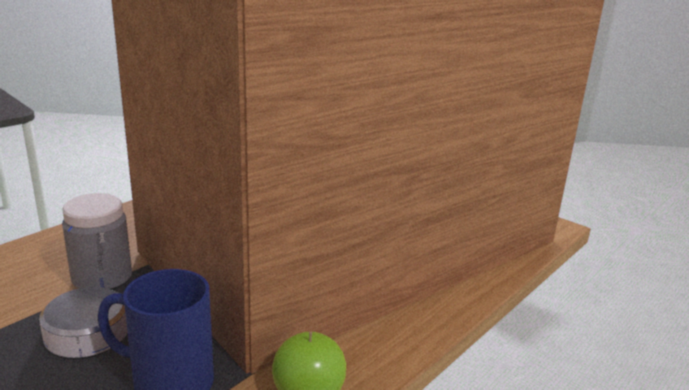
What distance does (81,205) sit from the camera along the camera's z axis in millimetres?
733

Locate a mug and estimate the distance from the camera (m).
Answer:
(165, 337), 0.560 m

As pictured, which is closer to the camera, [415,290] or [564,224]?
[415,290]

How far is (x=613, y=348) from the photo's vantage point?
1.744 meters

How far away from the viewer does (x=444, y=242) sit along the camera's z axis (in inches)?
29.85

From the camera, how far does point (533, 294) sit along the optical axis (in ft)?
6.440

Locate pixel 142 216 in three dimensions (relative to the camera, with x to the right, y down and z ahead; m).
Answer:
(-0.248, 0.026, 0.791)

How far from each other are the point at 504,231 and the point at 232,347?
382 mm

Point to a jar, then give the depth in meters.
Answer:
(97, 240), 0.722 meters

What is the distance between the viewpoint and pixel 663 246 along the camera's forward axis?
89.72 inches

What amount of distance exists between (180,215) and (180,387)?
18.5 centimetres

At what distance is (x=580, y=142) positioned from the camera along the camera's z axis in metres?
3.228

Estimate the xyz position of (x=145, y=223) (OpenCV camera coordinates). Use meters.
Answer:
(-0.243, 0.034, 0.787)

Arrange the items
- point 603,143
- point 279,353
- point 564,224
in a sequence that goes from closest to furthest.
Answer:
point 279,353
point 564,224
point 603,143

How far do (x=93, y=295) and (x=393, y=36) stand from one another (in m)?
0.415

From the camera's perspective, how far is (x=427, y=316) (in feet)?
2.449

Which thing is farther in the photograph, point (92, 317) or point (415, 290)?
point (415, 290)

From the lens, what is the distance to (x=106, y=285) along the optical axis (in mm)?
749

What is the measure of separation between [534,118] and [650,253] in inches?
66.94
